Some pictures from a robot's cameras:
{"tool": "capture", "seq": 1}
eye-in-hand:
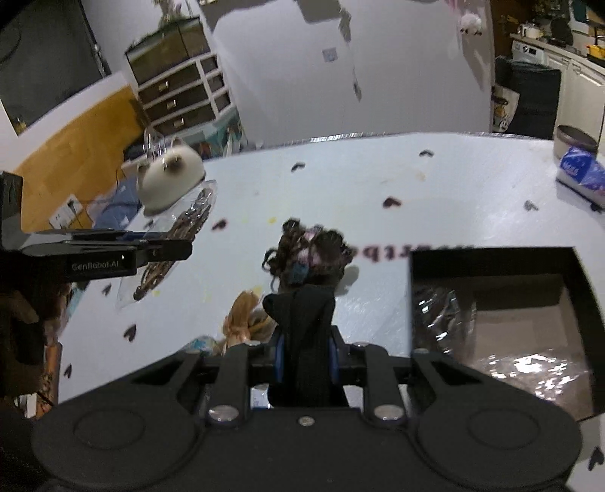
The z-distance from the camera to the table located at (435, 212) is 37.7 cm.
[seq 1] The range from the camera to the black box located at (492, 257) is 23.9 cm.
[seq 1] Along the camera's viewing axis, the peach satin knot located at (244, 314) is 29.7 cm out.
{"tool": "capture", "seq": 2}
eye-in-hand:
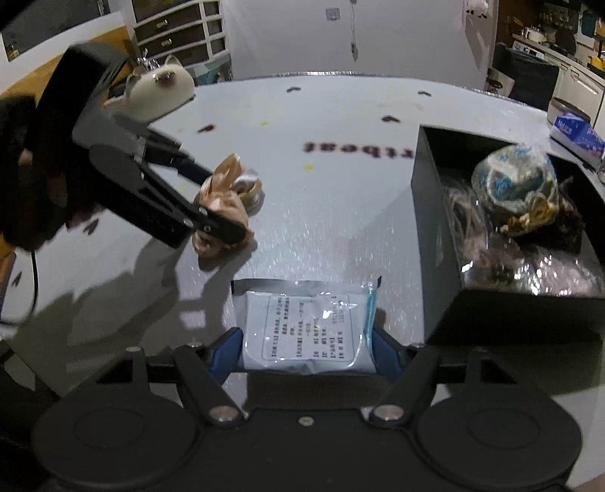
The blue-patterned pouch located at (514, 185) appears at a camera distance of 16.6 cm.
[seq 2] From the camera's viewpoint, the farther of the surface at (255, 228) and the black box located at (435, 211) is the surface at (255, 228).
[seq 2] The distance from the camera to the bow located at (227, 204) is 22.9 cm.
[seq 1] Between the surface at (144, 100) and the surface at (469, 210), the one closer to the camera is the surface at (469, 210).
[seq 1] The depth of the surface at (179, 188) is 57.6 cm.
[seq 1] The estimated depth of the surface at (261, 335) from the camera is 30.6 cm.
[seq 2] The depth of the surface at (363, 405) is 15.4 cm.
